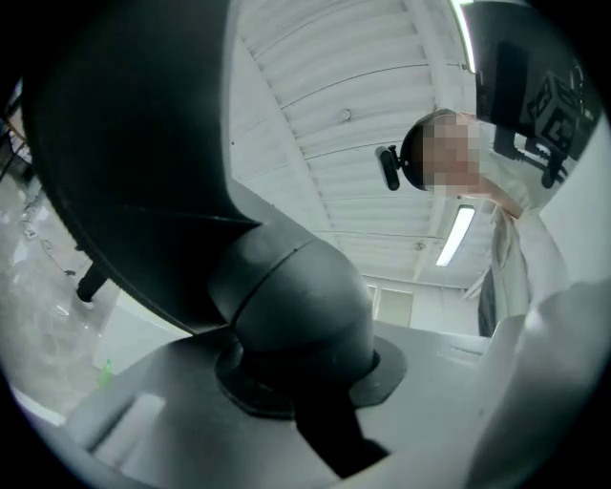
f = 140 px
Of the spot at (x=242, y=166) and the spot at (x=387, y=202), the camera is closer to the spot at (x=387, y=202).
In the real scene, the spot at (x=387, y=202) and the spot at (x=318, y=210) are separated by 1.1 m, point to point.
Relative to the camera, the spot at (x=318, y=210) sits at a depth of 2.5 m.
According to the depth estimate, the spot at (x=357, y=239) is 2.7 m from the camera.
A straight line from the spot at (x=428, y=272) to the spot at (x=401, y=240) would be 1.1 m long.
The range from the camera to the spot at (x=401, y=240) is 2.2 m.
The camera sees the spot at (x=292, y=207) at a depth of 2.8 m.
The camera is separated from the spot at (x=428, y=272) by 2.3 m.
